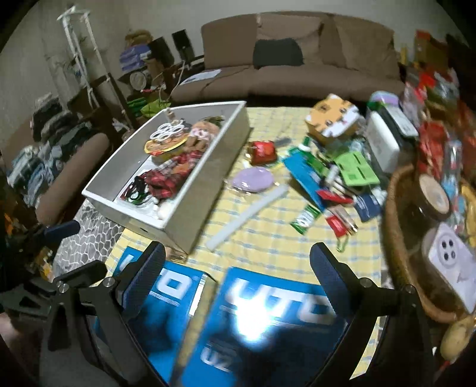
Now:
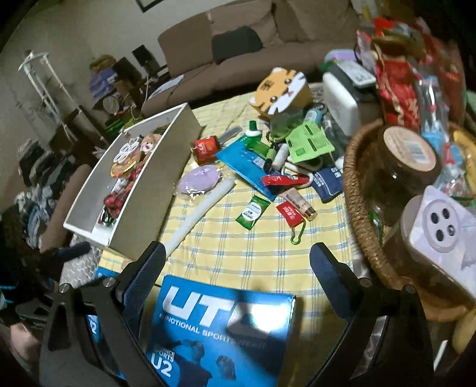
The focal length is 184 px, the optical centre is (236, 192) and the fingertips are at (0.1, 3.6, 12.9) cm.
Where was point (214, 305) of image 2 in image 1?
[287, 297]
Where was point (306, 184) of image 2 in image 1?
[350, 204]
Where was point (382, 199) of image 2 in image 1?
[407, 226]
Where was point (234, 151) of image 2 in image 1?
[296, 162]
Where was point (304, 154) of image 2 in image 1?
[355, 180]
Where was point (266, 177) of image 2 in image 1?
[322, 192]
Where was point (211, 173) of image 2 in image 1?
[266, 176]
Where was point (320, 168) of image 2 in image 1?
[362, 193]
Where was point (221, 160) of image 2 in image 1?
[286, 166]
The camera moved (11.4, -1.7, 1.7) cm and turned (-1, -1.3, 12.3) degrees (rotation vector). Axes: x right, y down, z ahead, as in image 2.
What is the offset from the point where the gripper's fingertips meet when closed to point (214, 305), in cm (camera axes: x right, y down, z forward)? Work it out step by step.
In image 1: (287, 297)
Lens distortion: too large to triangulate
Depth by eye ≈ 17.3 cm
Right of the camera ≈ -2.5 cm
Down from the camera ≈ 12.4 cm
Offset = (right, down, depth) - fingertips = (-2.5, 12.4, 17.3) - (0.1, 3.6, 12.9) = (-2.6, 8.8, 4.4) cm
If I closed now, would that point be between the fingertips? no
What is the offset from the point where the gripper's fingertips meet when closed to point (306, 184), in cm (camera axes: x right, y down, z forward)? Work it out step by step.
In image 1: (350, 204)
Lens distortion: too large to triangulate
Depth by eye ≈ 28.1 cm
Right of the camera ≈ 11.1 cm
Down from the camera ≈ -1.3 cm
Offset = (right, down, depth) - fingertips = (11.1, -1.3, 28.1) - (0.1, 3.6, 12.9) = (11.0, -4.9, 15.2) cm
If I closed now, would that point be between the fingertips? no
